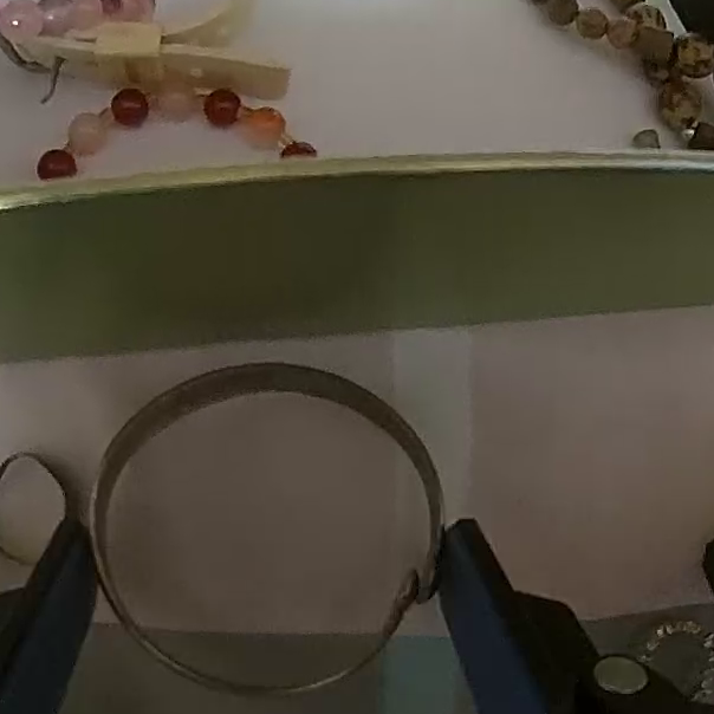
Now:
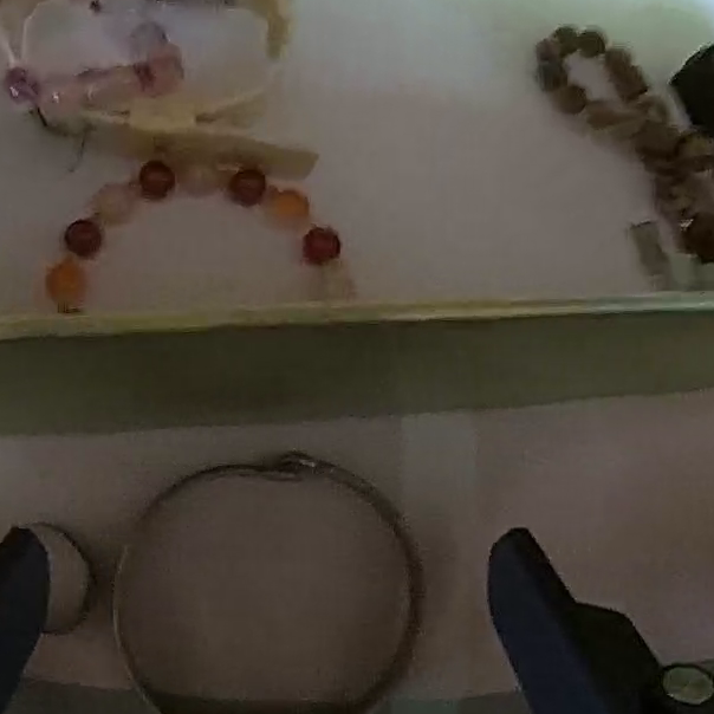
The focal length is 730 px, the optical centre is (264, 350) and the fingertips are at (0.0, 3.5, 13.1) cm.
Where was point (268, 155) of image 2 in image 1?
[239, 72]
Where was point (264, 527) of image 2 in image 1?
[249, 447]
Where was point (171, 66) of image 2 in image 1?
out of view
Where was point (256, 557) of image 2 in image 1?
[242, 479]
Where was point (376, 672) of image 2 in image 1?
[371, 602]
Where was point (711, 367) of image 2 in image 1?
out of view
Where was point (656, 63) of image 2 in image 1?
out of view
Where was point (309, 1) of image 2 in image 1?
out of view
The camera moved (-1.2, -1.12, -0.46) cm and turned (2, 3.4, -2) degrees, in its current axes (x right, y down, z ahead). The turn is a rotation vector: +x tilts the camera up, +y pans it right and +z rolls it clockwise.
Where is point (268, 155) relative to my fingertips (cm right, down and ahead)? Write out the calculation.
Match in image 1: (239, 72)
Lens distortion: large, but it has little effect on this depth
Corrected for the turn = (239, 72) rotated by (-2, -3.4, 2) degrees = (205, 98)
Parallax in x = 205 - 268 = -63 px
Pixels from centre = 205 - 264 = -59 px
Depth = (focal length * move right - pixels from centre * move ahead) / parallax = (730 * (-1.2) - (-59) * (-0.46)) / (-63) = (-876 - 27.14) / (-63) = -903.14 / (-63) = 14.3 cm
Right of the camera = (x - centre x) * depth / focal length = (268 - 264) * 14.3 / 730 = 0.1 cm
Down from the camera = (y - centre y) * depth / focal length = (155 - 350) * 14.3 / 730 = -3.8 cm
From the fingertips = (right, down, depth) - fingertips = (0.1, -3.8, 14.3) - (0.0, 3.5, 13.1) = (0.1, -7.3, 1.2) cm
Would the fingertips close on that exact spot? no
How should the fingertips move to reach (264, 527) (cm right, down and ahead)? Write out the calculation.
Match in image 1: (249, 447)
Lens distortion: small
Corrected for the turn = (249, 447) rotated by (-2, -3.4, 2) degrees = (202, 472)
Parallax in x = 202 - 264 = -62 px
Pixels from centre = 202 - 264 = -62 px
Depth = (focal length * move right - pixels from centre * move ahead) / parallax = (730 * (-1.2) - (-62) * (-0.46)) / (-62) = (-876 - 28.52) / (-62) = -904.52 / (-62) = 14.6 cm
Right of the camera = (x - centre x) * depth / focal length = (264 - 264) * 14.6 / 730 = 0.0 cm
Down from the camera = (y - centre y) * depth / focal length = (527 - 350) * 14.6 / 730 = 3.5 cm
From the fingertips = (right, down, depth) - fingertips = (0.0, 3.5, 14.6) - (0.0, 3.5, 13.1) = (0.0, 0.0, 1.5) cm
Would the fingertips close on that exact spot? maybe
